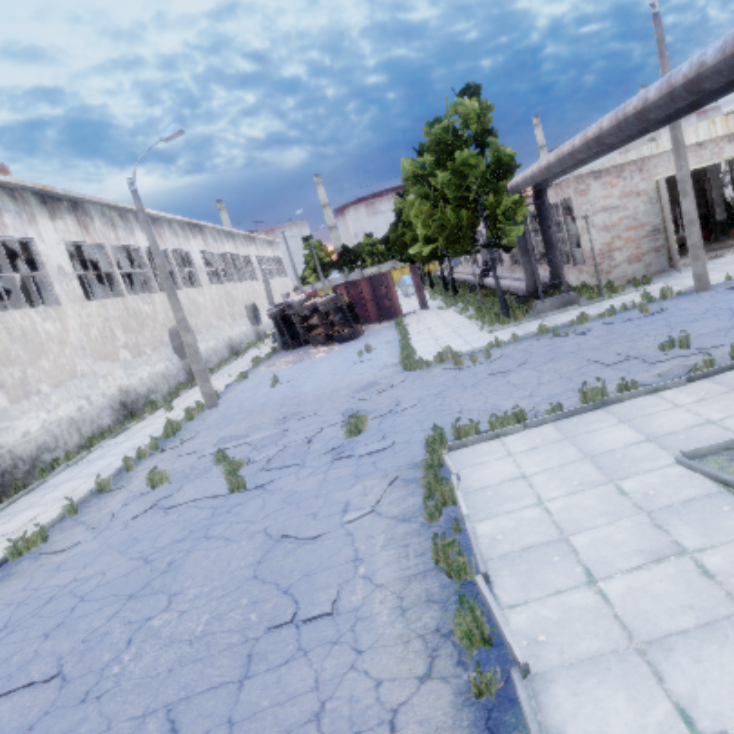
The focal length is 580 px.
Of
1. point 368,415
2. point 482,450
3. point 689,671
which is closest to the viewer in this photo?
point 689,671

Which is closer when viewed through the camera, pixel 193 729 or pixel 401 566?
pixel 193 729

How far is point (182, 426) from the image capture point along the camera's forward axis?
70.6 feet

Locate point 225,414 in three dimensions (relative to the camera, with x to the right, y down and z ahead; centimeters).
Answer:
(-494, 172, 2170)

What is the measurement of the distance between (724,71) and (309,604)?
29.8 ft

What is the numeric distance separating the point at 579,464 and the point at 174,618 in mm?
5910

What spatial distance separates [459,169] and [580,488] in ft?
57.6

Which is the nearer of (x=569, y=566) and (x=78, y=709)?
(x=569, y=566)

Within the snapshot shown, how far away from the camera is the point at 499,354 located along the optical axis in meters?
17.8

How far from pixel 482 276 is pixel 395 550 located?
94.4 feet

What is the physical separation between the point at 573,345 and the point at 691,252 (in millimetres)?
5843

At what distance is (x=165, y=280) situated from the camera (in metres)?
23.1

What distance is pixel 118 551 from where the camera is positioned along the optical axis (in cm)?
1091

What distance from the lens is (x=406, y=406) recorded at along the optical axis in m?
14.6

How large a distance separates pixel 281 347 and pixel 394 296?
8423 millimetres

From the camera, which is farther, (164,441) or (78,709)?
(164,441)

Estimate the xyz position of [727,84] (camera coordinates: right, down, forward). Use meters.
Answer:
(6.10, -4.77, 9.19)

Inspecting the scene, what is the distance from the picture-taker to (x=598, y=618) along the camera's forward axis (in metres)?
5.06

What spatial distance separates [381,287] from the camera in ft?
125

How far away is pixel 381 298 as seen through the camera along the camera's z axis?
38.4 metres

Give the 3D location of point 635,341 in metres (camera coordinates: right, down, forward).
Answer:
(7.00, -0.66, 14.31)

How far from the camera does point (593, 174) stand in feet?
78.1

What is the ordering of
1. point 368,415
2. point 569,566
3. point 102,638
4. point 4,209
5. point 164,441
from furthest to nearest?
1. point 4,209
2. point 164,441
3. point 368,415
4. point 102,638
5. point 569,566
